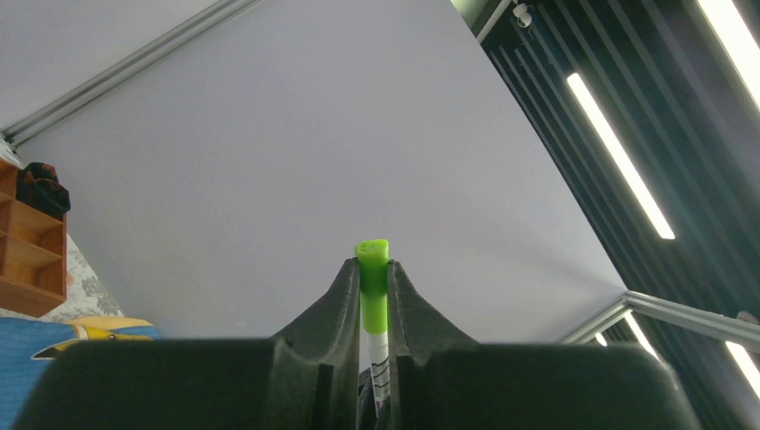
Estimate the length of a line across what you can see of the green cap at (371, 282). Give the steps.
Actual size ≈ 3.2 cm
Opposite edges: (371, 240), (371, 333)
Size in the image = 333 - 240 = 93 px
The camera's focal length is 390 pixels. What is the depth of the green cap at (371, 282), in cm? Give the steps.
Depth = focal length · actual size / size in the image = 390 · 3.2 / 93 = 13.4 cm
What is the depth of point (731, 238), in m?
1.992
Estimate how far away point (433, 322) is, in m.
0.086
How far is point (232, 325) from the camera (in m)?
0.844
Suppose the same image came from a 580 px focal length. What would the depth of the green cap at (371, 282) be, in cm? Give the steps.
Depth = focal length · actual size / size in the image = 580 · 3.2 / 93 = 20.0 cm
